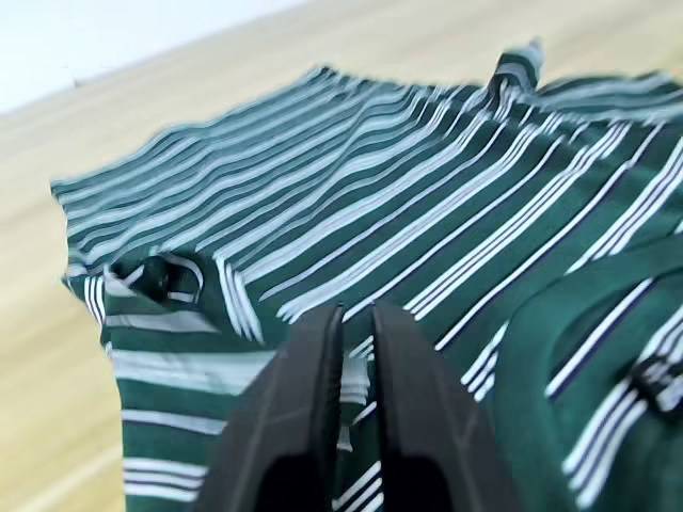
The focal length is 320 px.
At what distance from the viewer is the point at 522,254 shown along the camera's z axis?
151 millimetres

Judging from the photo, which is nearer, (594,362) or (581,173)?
(594,362)

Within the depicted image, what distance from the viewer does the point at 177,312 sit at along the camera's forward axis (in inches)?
6.01

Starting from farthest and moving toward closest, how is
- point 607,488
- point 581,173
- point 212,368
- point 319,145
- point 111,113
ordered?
point 111,113, point 319,145, point 581,173, point 212,368, point 607,488

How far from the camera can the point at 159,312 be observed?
0.488ft

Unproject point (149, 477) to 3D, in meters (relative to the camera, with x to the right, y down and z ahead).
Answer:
(-0.064, 0.065, 0.105)

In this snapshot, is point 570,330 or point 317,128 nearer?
point 570,330

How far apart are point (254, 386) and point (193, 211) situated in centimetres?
19.0

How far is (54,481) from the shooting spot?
114 mm

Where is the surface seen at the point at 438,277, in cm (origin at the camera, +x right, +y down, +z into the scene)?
(4.3, 0.0, 15.0)

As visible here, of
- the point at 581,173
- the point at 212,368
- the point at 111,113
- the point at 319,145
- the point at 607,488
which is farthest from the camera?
the point at 111,113

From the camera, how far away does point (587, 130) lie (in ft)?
0.667

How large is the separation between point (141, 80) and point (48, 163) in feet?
0.749

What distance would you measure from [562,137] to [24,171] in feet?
1.554

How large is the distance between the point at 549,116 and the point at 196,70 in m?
0.468

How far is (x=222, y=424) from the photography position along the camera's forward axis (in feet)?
0.352

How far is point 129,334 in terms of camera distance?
0.139 m

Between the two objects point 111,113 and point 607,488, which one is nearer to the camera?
point 607,488

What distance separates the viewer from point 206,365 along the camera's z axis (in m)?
0.127

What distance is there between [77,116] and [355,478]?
0.540 m

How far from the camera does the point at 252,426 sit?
0.060 m

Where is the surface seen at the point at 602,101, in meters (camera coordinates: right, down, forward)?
(0.180, -0.123, 0.226)

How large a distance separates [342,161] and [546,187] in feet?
0.427
